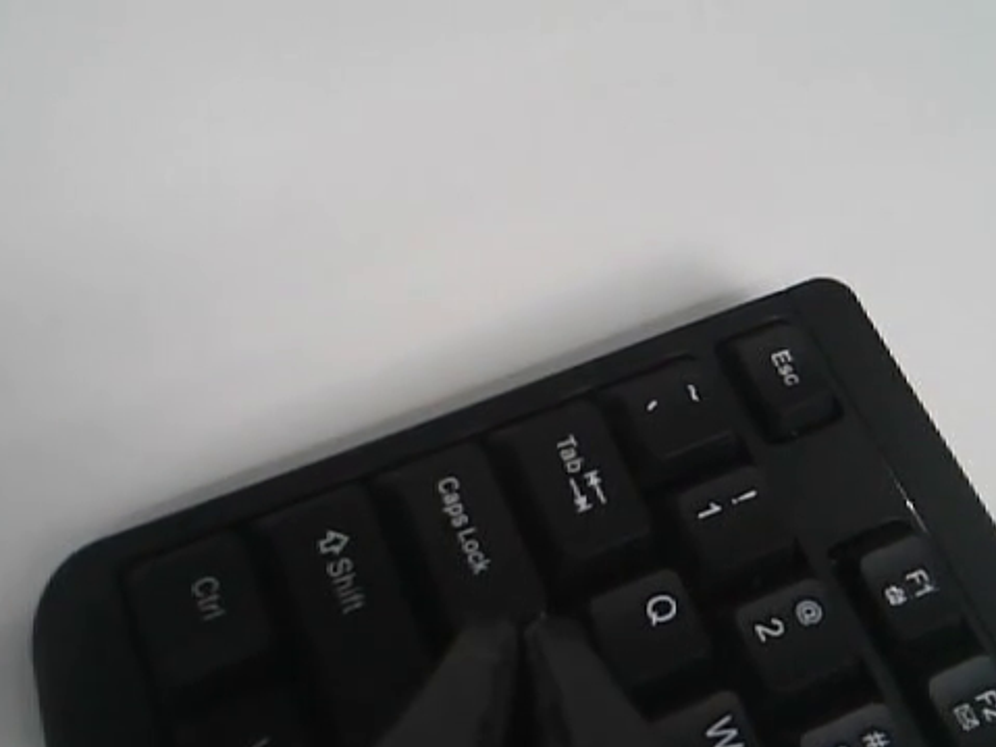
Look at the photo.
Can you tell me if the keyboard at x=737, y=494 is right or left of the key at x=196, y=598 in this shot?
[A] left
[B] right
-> B
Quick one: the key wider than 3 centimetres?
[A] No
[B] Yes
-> A
